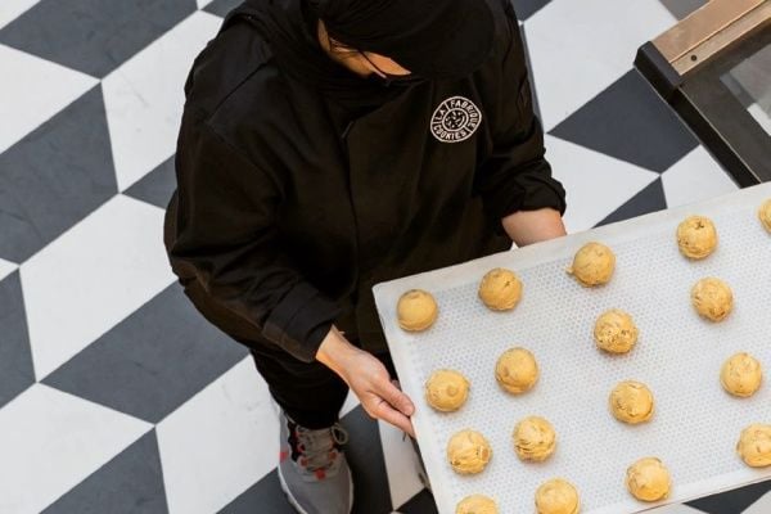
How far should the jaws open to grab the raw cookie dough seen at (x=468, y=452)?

Around 5 cm

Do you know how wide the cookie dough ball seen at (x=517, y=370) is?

Around 5 cm

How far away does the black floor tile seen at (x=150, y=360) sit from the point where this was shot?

Around 307 cm

